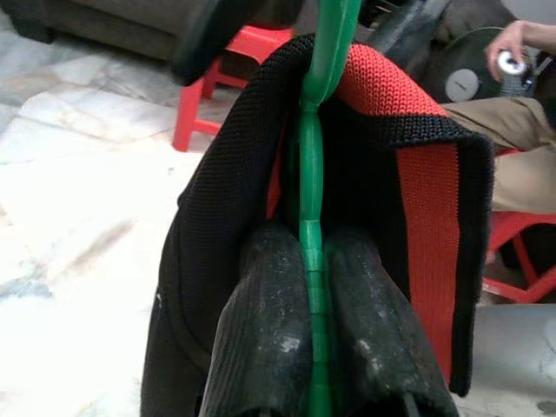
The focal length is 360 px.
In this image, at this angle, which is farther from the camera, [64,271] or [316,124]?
[64,271]

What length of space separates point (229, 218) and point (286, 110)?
0.030 meters

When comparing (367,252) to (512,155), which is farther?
(512,155)

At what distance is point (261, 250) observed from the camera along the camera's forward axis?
0.080 m

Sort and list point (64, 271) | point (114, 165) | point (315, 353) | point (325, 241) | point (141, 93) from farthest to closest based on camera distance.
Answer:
1. point (141, 93)
2. point (114, 165)
3. point (64, 271)
4. point (325, 241)
5. point (315, 353)

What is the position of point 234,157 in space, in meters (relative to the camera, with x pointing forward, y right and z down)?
(0.081, -0.011, -0.012)

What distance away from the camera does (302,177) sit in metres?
0.084

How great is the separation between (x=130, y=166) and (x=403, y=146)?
1.087m

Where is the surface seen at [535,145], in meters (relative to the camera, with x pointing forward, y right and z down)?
(0.870, 0.635, -0.160)

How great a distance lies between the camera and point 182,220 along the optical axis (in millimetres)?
94

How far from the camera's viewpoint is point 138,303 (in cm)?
81.1

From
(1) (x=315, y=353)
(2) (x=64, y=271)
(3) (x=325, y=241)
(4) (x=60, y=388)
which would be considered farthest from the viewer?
(2) (x=64, y=271)

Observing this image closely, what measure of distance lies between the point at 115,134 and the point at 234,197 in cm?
116.2

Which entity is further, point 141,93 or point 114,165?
point 141,93

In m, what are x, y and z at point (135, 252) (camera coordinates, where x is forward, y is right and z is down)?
(0.885, -0.371, 0.109)

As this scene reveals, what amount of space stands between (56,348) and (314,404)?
2.745 ft

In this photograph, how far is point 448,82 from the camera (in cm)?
106.7

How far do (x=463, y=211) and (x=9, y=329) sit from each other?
2.945ft

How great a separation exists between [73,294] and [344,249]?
87.3 cm

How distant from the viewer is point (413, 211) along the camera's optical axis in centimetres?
8.4

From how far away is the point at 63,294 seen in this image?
77.7cm

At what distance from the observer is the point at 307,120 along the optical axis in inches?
3.27

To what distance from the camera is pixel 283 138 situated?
0.282ft
